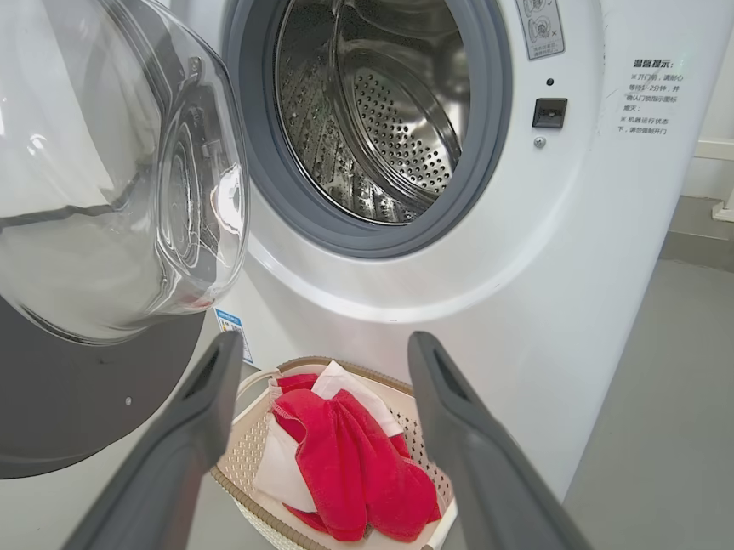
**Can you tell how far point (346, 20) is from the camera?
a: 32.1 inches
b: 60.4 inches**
a

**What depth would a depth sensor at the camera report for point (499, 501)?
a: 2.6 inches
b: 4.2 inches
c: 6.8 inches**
a

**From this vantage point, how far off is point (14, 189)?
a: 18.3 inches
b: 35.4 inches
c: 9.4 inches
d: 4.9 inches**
c

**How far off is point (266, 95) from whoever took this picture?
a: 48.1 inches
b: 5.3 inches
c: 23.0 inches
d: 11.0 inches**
c

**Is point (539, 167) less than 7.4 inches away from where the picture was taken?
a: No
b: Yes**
a

